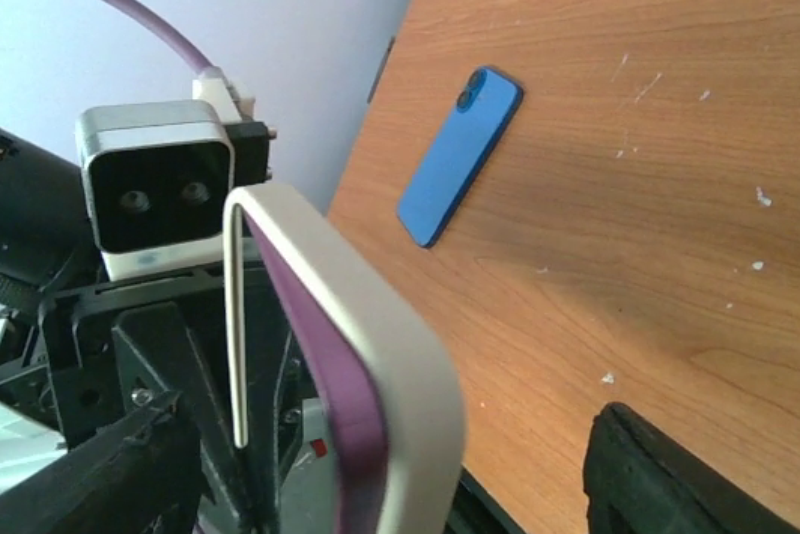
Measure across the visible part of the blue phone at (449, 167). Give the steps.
True size ≈ 14.5 cm
Edge pixels: (410, 234), (503, 76)
Size in the image = √((503 - 410)² + (234 - 76)²) = 183 px
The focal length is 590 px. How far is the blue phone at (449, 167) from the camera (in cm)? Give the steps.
Depth = focal length × true size / size in the image = 590 × 14.5 / 183 = 46.7 cm
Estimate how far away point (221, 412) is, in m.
0.164
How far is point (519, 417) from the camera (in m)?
0.344
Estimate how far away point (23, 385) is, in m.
0.293
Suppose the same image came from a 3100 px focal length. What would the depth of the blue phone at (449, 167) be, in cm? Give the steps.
Depth = focal length × true size / size in the image = 3100 × 14.5 / 183 = 245.6 cm
